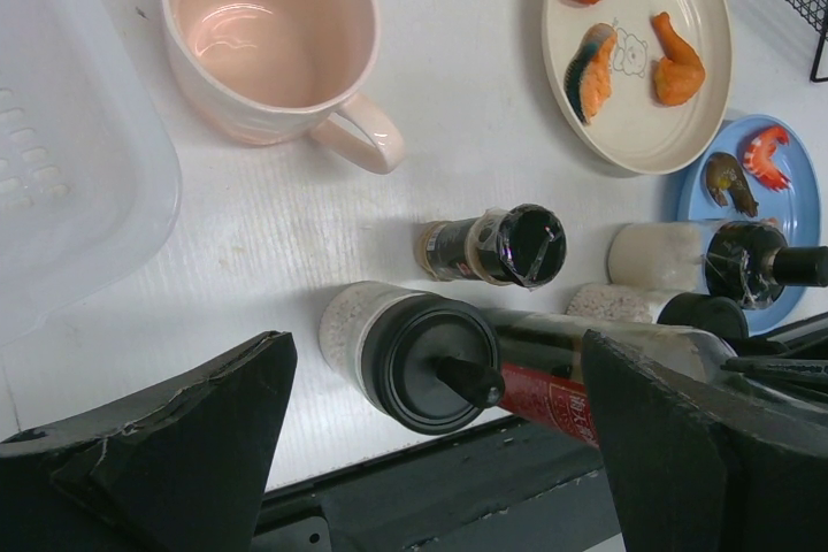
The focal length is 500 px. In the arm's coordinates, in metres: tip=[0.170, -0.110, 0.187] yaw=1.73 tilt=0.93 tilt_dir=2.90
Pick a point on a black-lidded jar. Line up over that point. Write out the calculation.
Black-lidded jar: pixel (407, 342)
Going straight down, the gripper lands at: (308, 297)
Error right in the picture ≈ 0.017 m
Error up in the picture ≈ -0.012 m
Picture right, in the arm's axes = (cos(yaw), sin(yaw)) = (cos(1.73), sin(1.73)) = (-0.159, 0.987)
Picture up, in the arm's axes = (-sin(yaw), cos(yaw)) = (-0.987, -0.159)
Move = error right · picture right + error up · picture up = 0.017 · (-0.159, 0.987) + (-0.012) · (-0.987, -0.159) = (0.009, 0.019) m
New position = tip + move = (0.170, -0.110) + (0.009, 0.019) = (0.179, -0.091) m
Length of the move = √(0.009² + 0.019²) = 0.021 m
Lined up already (within 0.02 m)? 0.021 ≥ 0.02, so no
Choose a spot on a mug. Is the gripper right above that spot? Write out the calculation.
Mug: pixel (273, 58)
Going straight down, the gripper lands at: (308, 297)
Error right in the picture ≈ -0.020 m
Error up in the picture ≈ 0.136 m
Picture right, in the arm's axes = (cos(yaw), sin(yaw)) = (cos(1.73), sin(1.73)) = (-0.159, 0.987)
Picture up, in the arm's axes = (-sin(yaw), cos(yaw)) = (-0.987, -0.159)
Move = error right · picture right + error up · picture up = -0.020 · (-0.159, 0.987) + 0.136 · (-0.987, -0.159) = (-0.131, -0.041) m
New position = tip + move = (0.170, -0.110) + (-0.131, -0.041) = (0.039, -0.151) m
Length of the move = √((-0.131)² + (-0.041)²) = 0.137 m
Lined up (within 0.02 m)? 0.137 ≥ 0.02, so no
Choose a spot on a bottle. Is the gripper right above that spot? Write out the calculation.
Bottle: pixel (743, 267)
Going straight down, the gripper lands at: (308, 297)
Error right in the picture ≈ 0.250 m
Error up in the picture ≈ 0.018 m
Picture right, in the arm's axes = (cos(yaw), sin(yaw)) = (cos(1.73), sin(1.73)) = (-0.159, 0.987)
Picture up, in the arm's axes = (-sin(yaw), cos(yaw)) = (-0.987, -0.159)
Move = error right · picture right + error up · picture up = 0.250 · (-0.159, 0.987) + 0.018 · (-0.987, -0.159) = (-0.058, 0.244) m
New position = tip + move = (0.170, -0.110) + (-0.058, 0.244) = (0.112, 0.134) m
Length of the move = √((-0.058)² + 0.244²) = 0.251 m
Lined up (within 0.02 m)? 0.251 ≥ 0.02, so no
